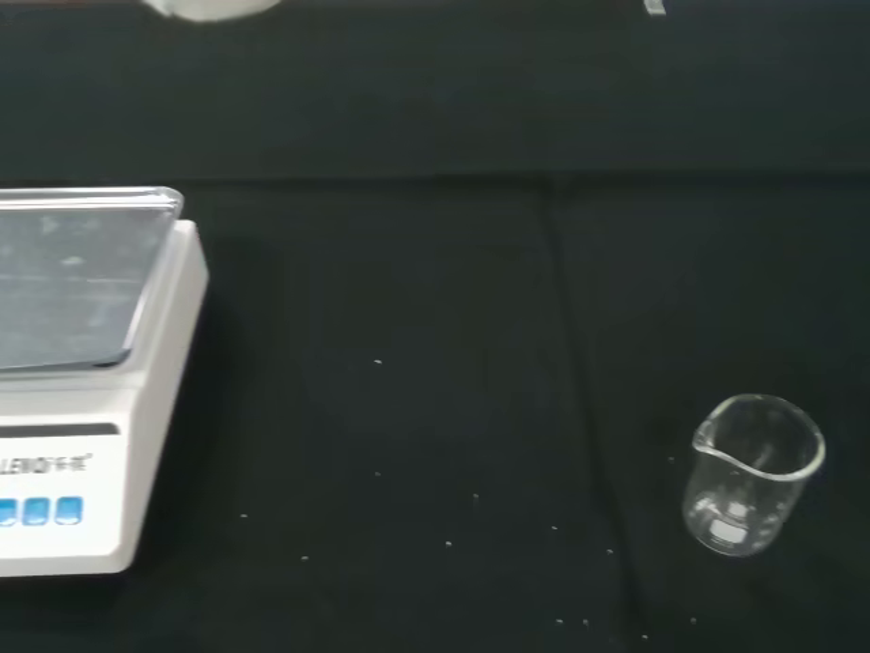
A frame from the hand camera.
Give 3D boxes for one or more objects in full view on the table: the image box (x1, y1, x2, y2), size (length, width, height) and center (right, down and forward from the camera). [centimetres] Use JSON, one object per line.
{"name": "clear glass beaker", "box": [684, 395, 825, 556], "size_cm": [5.3, 5.1, 7.4], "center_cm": [16.0, 8.0, 43.5]}

